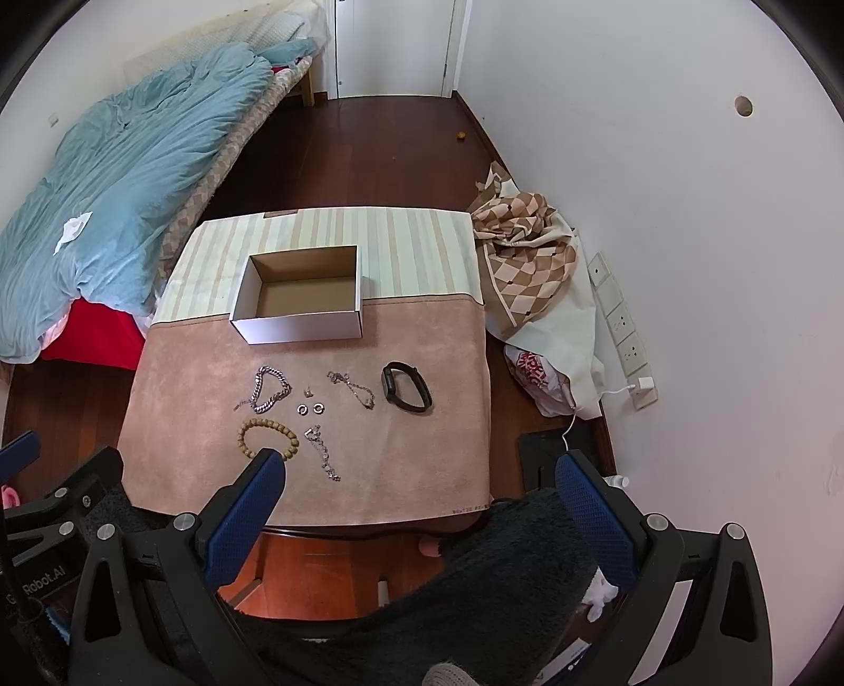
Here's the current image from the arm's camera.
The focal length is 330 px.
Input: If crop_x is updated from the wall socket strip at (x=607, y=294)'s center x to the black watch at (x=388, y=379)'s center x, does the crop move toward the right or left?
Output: left
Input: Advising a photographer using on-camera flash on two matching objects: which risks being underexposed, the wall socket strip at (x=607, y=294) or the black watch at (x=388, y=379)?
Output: the wall socket strip
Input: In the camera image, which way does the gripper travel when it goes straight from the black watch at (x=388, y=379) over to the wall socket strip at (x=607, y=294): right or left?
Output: right
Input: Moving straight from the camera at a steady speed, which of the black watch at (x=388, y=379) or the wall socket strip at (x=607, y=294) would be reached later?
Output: the wall socket strip
